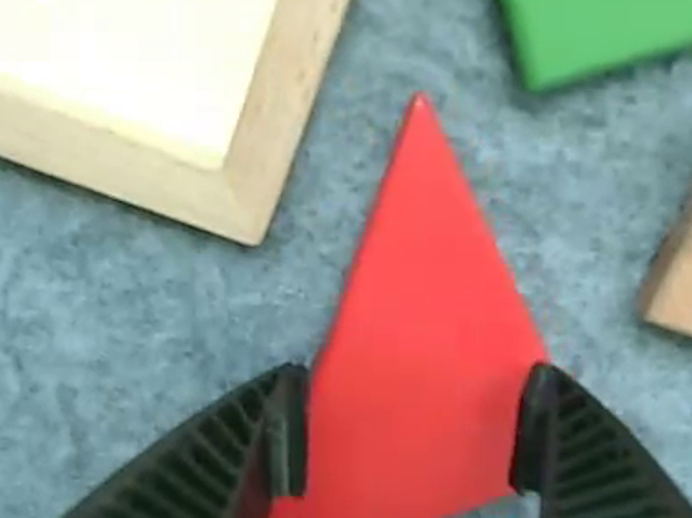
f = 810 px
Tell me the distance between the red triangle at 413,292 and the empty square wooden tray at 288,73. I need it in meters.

0.041

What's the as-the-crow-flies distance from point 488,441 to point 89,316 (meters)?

0.072

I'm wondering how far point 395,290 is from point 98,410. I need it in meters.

0.061

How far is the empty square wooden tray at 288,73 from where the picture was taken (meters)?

0.120

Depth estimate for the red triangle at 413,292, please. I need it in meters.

0.133

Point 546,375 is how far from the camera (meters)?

0.121

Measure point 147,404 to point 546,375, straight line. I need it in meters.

0.073

